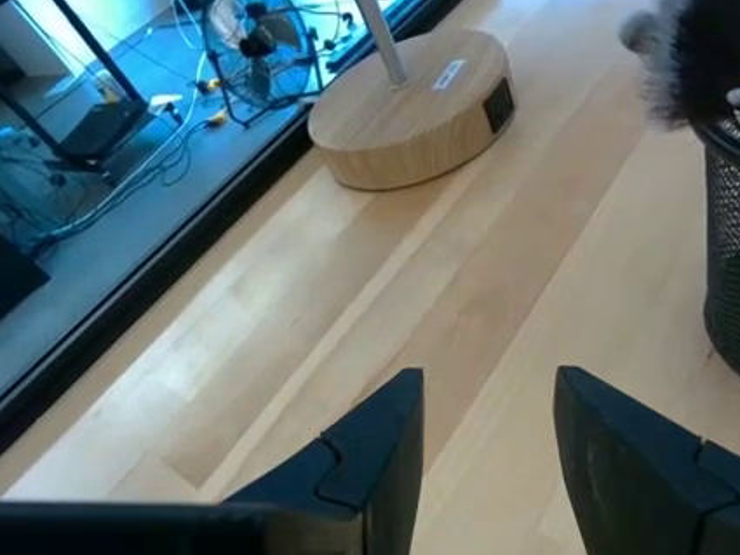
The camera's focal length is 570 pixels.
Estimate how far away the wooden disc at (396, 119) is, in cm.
35.2
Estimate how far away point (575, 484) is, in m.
0.09
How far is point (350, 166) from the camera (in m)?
0.35
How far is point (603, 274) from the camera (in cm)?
25.2
